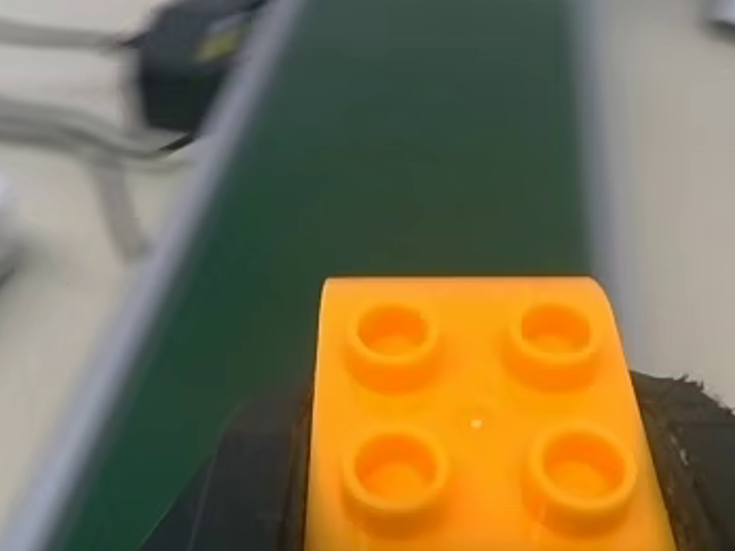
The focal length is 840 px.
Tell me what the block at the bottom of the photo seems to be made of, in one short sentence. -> It seems to be made of smooth, hard plastic.
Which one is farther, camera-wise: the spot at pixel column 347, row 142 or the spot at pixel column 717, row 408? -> the spot at pixel column 347, row 142
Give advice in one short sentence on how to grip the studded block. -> Grip it firmly by its two opposite sides, keeping the fingers clear of the studs on top.
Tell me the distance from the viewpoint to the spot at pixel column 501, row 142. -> 21.9 centimetres
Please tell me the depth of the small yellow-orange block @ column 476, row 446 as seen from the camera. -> 7.6 centimetres
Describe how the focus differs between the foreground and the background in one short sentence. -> The block in the foreground is fairly sharp, while the background is blurry.
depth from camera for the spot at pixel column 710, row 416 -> 7.7 centimetres
